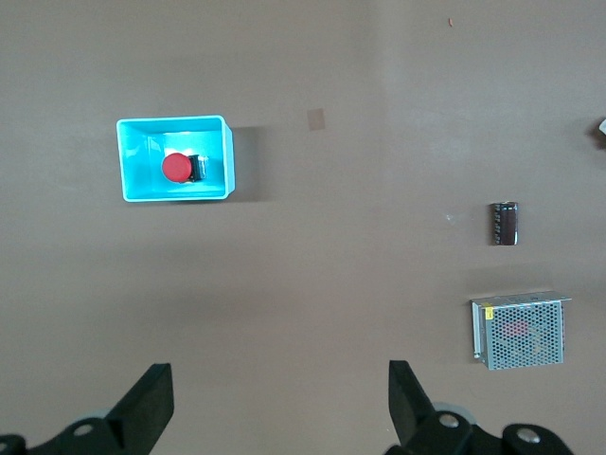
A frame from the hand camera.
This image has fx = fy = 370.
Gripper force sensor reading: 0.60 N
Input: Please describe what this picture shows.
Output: The picture shows a plain greyish-brown surface holding a bright blue container with a red round-topped object inside, a dark cylindrical object and a perforated metal box, with black gripper fingers at the lower edge.
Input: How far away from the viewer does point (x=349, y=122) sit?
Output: Along the camera's viewing axis, point (x=349, y=122) is 53.5cm out.
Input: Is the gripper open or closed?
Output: The gripper is open.
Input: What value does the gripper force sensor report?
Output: 0.60 N
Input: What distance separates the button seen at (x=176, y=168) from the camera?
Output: Seen from the camera, the button seen at (x=176, y=168) lies at a depth of 47.7cm.
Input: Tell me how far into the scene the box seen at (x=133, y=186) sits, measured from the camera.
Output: The box seen at (x=133, y=186) sits 51.2cm from the camera.
